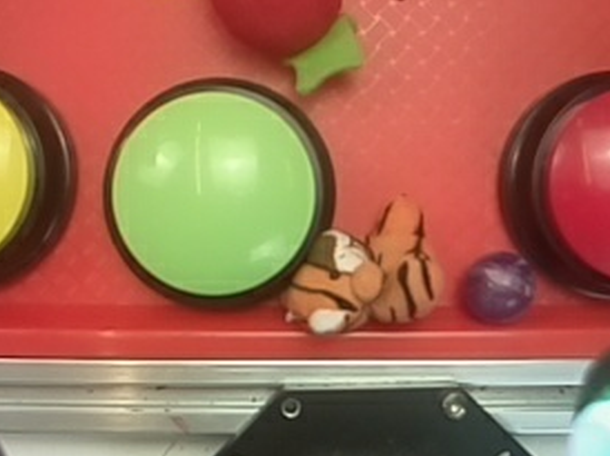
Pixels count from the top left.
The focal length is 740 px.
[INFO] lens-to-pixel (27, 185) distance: 26 cm
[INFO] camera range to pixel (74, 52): 28 cm
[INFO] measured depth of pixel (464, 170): 29 cm
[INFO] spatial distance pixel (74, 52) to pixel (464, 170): 16 cm
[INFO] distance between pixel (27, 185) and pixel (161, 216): 5 cm
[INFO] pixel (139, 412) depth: 28 cm
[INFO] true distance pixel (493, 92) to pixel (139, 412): 19 cm
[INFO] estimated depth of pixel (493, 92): 29 cm
